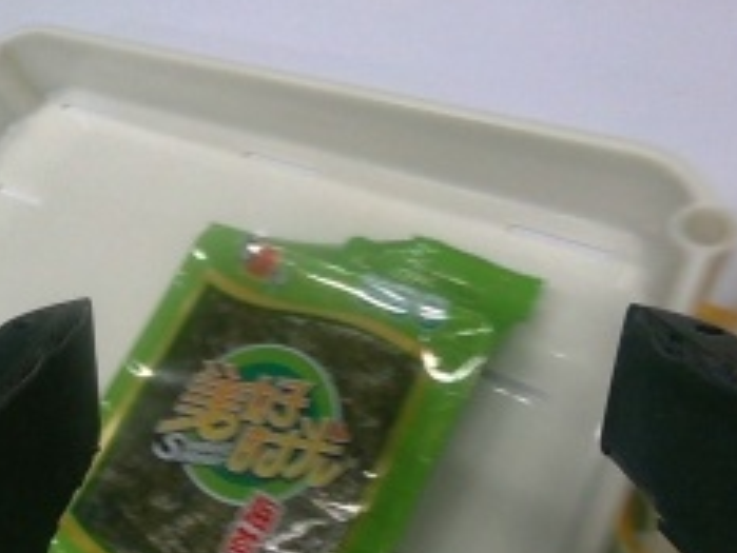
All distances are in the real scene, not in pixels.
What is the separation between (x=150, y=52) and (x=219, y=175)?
0.060m

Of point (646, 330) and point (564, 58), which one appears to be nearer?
point (646, 330)

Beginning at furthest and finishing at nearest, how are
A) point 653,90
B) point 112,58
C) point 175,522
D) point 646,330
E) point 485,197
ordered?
point 112,58
point 653,90
point 485,197
point 175,522
point 646,330

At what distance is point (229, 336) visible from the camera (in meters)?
0.218

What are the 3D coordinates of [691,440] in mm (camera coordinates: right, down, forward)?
(38, 20, 85)

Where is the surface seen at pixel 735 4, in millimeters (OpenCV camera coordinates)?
(140, -105, 291)

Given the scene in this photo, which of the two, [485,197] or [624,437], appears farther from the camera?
[485,197]

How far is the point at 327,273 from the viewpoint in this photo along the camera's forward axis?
223 mm

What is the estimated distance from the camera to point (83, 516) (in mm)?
195

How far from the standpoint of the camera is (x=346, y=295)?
219mm

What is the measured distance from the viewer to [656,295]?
221 millimetres

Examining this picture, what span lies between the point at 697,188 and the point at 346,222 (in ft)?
0.382

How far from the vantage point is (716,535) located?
0.081 m

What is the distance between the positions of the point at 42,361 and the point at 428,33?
0.900 ft

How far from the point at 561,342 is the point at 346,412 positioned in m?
0.073

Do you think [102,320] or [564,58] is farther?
[564,58]

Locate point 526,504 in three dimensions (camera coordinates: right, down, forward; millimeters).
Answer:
(44, 65, 199)

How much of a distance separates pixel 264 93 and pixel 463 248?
9.9 centimetres

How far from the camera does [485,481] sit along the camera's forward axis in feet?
0.669

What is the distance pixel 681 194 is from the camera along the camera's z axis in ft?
0.687

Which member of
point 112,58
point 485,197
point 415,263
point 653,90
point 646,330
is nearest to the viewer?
point 646,330

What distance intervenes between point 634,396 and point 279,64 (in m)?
0.265

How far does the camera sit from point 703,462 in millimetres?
83
